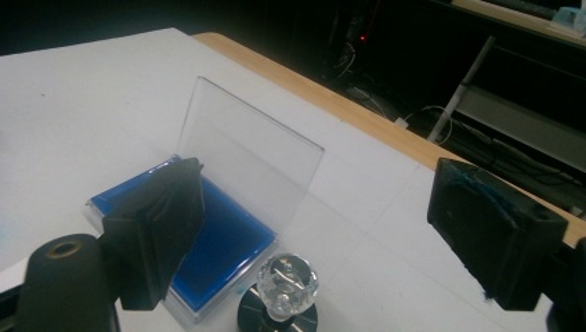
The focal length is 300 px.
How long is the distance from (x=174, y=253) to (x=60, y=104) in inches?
15.01

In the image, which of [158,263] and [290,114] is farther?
[290,114]

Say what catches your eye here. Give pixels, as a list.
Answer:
- clear knob [288,281]

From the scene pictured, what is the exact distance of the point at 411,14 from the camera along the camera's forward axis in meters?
1.643

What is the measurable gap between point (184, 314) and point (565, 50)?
1095 millimetres

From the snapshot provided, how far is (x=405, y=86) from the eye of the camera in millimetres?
1798

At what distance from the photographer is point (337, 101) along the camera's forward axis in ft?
1.665

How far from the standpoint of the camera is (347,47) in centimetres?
185.2

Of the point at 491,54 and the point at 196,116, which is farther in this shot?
the point at 491,54

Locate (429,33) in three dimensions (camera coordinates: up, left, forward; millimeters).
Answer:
(699, -725, 1585)

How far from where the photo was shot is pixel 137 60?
1.510ft

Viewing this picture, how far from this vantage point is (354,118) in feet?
1.565

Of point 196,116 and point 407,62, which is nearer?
point 196,116

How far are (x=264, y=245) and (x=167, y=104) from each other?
249 mm

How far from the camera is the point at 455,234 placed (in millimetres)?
83

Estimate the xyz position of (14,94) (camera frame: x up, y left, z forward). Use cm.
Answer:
(8.3, 32.6, 35.0)

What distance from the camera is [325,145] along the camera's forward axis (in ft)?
1.247

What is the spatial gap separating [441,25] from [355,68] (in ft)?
1.902
